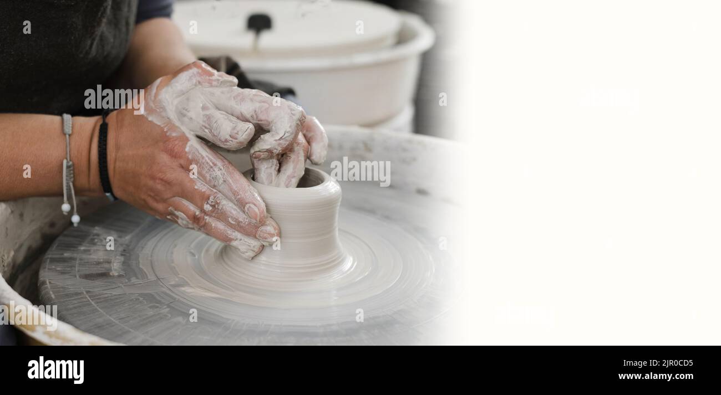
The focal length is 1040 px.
Please estimate how far the spot at column 110, row 285 lies from the pottery wheel at column 252, row 297. In meters, please. Answer in JSON. -> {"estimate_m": 0.105}
Please estimate how far the spot at column 285, row 208 lies from the black elastic bracelet at column 105, row 158. In meters, please. Answer in JSON. -> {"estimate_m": 0.142}
Please estimate how far the spot at column 216, row 292 lies from the spot at column 350, row 179. In meters, please. Answer in JSON. -> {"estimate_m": 0.263}
Estimate the distance from the camera to the spot at column 350, row 179. In meters, please. Answer in JSON. -> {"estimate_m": 0.971}
depth of the black elastic bracelet
In meters, please. Answer in JSON. -> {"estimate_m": 0.765}
